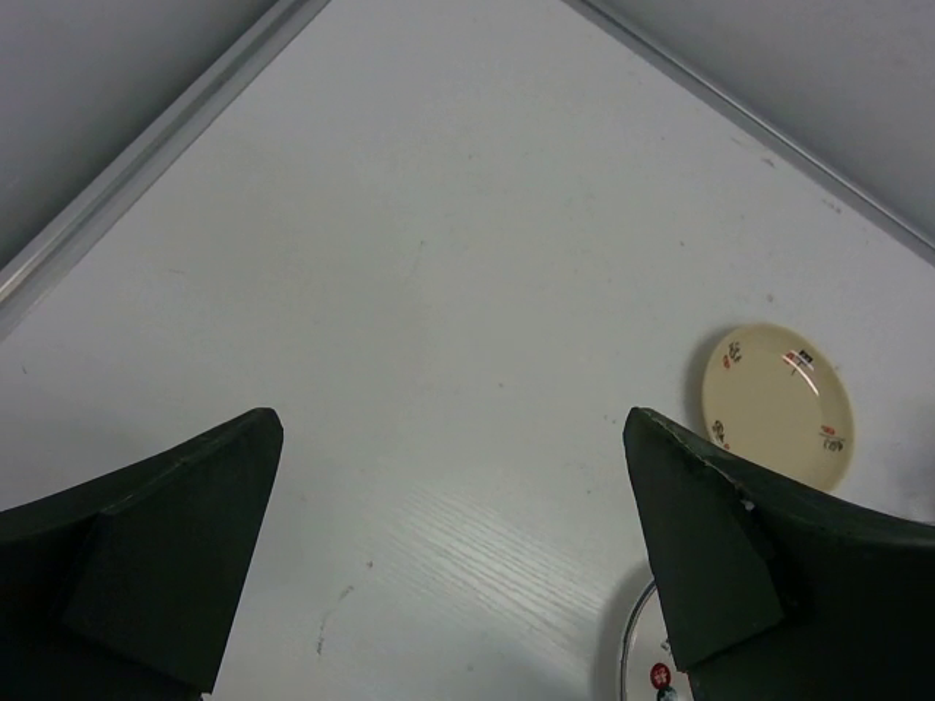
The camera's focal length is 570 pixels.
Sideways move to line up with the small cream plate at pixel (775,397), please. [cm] Right: 26.1 cm
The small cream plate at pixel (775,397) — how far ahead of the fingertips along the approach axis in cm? 19.3 cm
